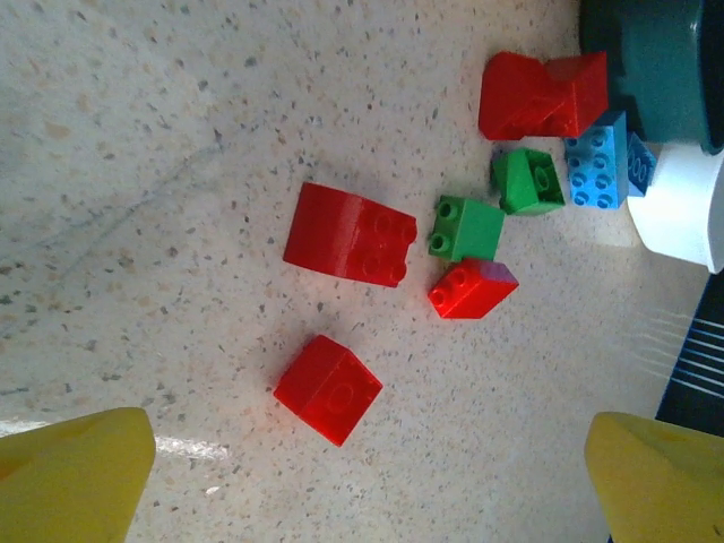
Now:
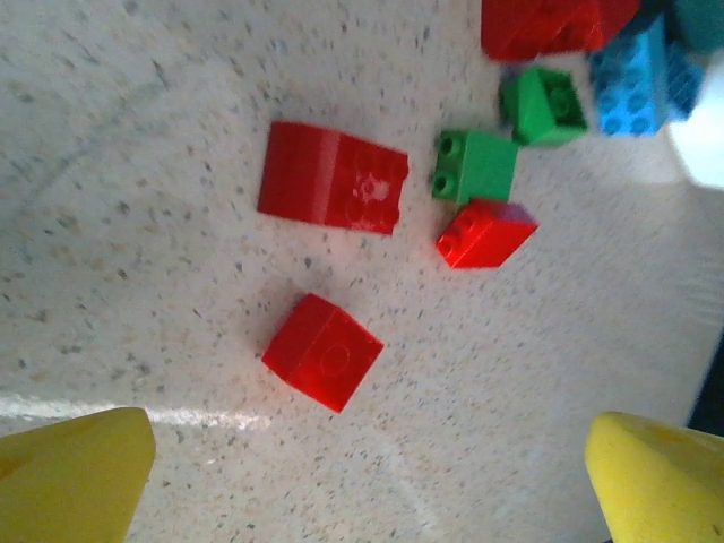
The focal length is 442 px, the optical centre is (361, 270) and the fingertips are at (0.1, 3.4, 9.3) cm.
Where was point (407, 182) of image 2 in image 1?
[413, 242]
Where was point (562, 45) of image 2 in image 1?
[545, 132]
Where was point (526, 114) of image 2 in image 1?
[513, 187]
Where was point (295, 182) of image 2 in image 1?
[320, 238]
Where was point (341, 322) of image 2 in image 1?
[349, 363]
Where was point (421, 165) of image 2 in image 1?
[422, 225]
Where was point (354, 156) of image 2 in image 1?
[372, 218]
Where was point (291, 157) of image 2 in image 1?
[318, 216]
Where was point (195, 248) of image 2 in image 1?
[227, 290]
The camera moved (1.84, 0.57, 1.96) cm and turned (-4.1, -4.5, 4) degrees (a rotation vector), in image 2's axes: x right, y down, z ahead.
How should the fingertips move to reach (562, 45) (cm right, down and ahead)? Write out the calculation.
Same point in image 1: (545, 132)
Lens distortion: small
Corrected for the turn = (545, 132) rotated by (4.1, 4.5, -4) degrees = (581, 76)
Disparity in y = 76 - 45 = 31 px
Pixels from centre = 76 - 270 = -194 px
Depth = (focal length * move down - pixels from centre * move ahead) / disparity = (442 * 0.57 - (-194) * 1.96) / 31 = (251.94 - (-380.24)) / 31 = 632.18 / 31 = 20.4 cm
Right of the camera ≈ 9.4 cm
Down from the camera ≈ -10.5 cm
Offset = (right, down, depth) - fingertips = (9.4, -10.5, 20.4) - (0.1, 3.4, 9.3) = (9.3, -13.9, 11.1) cm
Between the fingers? no
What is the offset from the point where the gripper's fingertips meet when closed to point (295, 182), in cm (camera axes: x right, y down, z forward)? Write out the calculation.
Same point in image 1: (320, 238)
Lens distortion: small
Corrected for the turn = (320, 238) rotated by (4.1, 4.5, -4) degrees = (351, 208)
Disparity in x = 351 - 295 = 56 px
Pixels from centre = 351 - 361 = -10 px
Depth = (focal length * move right - pixels from centre * move ahead) / disparity = (442 * 1.84 - (-10) * 1.96) / 56 = (813.28 - (-19.6)) / 56 = 832.88 / 56 = 14.9 cm
Right of the camera = (x - centre x) * depth / focal length = (295 - 361) * 14.9 / 442 = -2.2 cm
Down from the camera = (y - centre y) * depth / focal length = (182 - 270) * 14.9 / 442 = -3.0 cm
Offset = (right, down, depth) - fingertips = (-2.2, -3.0, 14.9) - (0.1, 3.4, 9.3) = (-2.3, -6.4, 5.6) cm
Between the fingers? no
